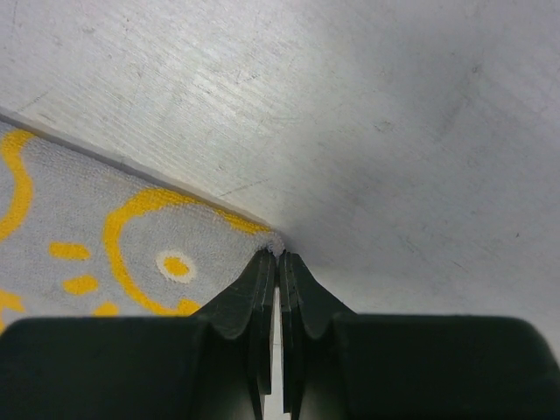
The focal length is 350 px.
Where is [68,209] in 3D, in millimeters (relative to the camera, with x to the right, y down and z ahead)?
(-90, 0, 147)

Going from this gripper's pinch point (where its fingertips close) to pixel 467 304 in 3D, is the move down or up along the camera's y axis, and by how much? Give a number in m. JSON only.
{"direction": "down", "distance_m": 0.023}

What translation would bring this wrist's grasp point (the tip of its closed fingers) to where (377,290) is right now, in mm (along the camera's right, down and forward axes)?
(47, 17, 3)

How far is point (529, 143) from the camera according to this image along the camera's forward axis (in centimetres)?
10.7

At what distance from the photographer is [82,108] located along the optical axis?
0.128 meters

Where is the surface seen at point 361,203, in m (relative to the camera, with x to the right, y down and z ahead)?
(0.031, -0.002, 0.129)

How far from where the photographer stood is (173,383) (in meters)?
0.029

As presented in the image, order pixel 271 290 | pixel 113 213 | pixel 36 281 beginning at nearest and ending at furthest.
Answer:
pixel 271 290 < pixel 113 213 < pixel 36 281

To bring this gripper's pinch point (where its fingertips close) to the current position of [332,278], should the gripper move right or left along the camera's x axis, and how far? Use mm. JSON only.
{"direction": "right", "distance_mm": 27}

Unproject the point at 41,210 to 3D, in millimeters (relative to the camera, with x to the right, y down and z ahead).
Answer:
(-104, 1, 150)

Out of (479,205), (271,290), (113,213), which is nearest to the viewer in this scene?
(271,290)

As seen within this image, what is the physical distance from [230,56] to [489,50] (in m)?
0.076

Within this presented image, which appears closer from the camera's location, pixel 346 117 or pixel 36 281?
pixel 346 117

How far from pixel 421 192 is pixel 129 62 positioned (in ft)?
0.364

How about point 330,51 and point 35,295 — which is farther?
point 35,295

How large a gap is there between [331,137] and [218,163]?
4.3 cm

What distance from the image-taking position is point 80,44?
11.5 cm

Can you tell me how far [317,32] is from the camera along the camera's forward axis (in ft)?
0.330

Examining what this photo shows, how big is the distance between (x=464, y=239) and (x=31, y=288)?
8.06 inches

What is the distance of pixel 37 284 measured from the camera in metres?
0.173

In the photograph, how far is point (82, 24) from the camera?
111 mm

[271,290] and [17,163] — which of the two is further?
[17,163]

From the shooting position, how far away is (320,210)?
0.134 meters

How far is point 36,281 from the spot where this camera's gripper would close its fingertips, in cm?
12.3

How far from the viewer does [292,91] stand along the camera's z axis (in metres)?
0.111

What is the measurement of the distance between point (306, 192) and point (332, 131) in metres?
0.026

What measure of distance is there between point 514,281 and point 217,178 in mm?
125
